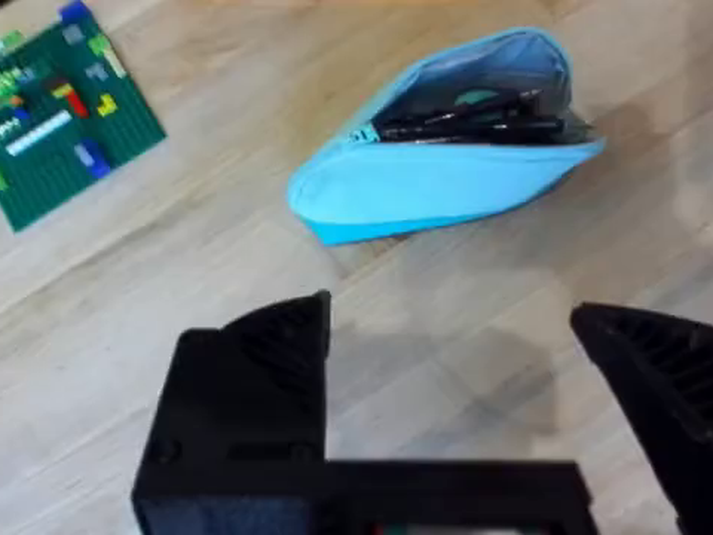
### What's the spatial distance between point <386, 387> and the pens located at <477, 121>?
22.2 cm

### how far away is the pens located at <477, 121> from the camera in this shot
43.3 cm

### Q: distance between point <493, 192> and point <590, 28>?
20.1 cm

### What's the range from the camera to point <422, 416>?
42.9 cm

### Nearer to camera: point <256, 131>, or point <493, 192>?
Point <493, 192>

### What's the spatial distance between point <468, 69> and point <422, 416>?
26.3 cm

